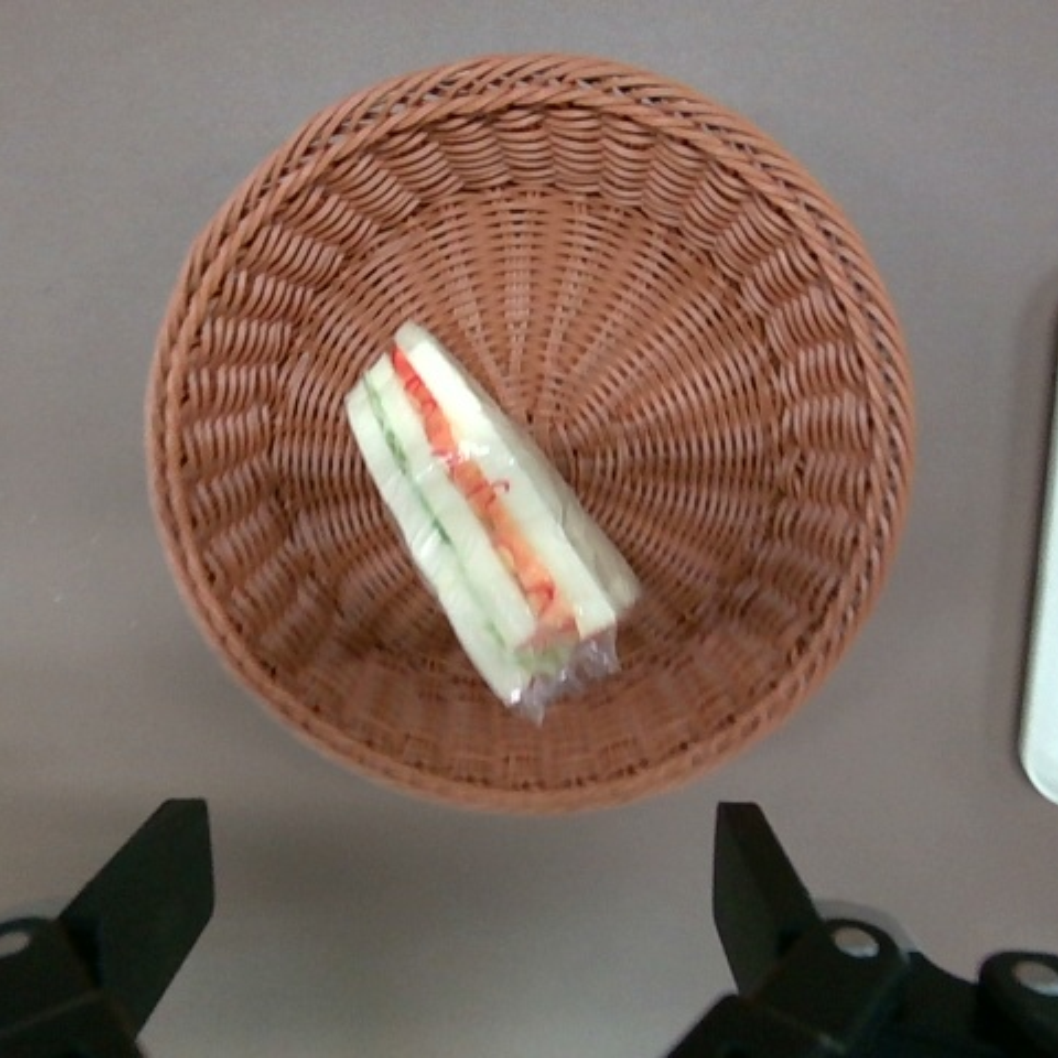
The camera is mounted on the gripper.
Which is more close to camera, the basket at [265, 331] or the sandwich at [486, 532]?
The sandwich.
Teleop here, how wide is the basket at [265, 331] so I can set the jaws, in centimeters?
About 28.7 centimeters across.
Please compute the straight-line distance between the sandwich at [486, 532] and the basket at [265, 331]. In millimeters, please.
Somewhere around 133 millimeters.
